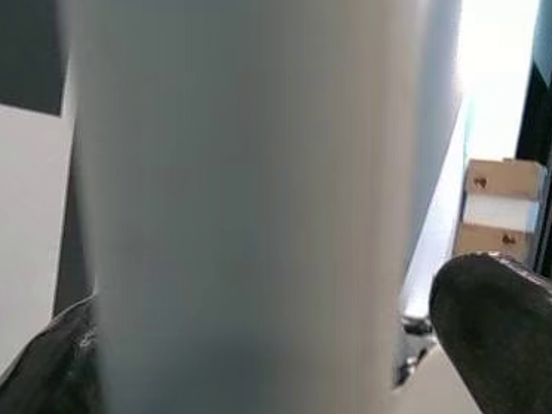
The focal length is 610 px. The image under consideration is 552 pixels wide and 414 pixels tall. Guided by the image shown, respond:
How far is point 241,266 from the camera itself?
6.2cm

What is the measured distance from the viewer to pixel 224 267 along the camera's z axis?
0.205 feet

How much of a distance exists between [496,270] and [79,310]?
61 mm

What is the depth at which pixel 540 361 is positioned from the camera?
7.5 centimetres

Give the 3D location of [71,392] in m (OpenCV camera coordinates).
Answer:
(-0.023, 0.021, 0.065)

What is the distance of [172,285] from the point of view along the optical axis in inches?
2.50

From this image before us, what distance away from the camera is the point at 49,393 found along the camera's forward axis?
6.3 cm

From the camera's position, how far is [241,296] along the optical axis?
63mm

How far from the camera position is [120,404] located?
0.069 m

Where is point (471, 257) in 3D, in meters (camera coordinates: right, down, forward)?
(0.032, 0.008, 0.099)

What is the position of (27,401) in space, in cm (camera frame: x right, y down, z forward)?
(-2.7, 2.1, 6.2)

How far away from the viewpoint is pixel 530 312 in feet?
0.261

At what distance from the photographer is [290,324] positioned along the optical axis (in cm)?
6.5
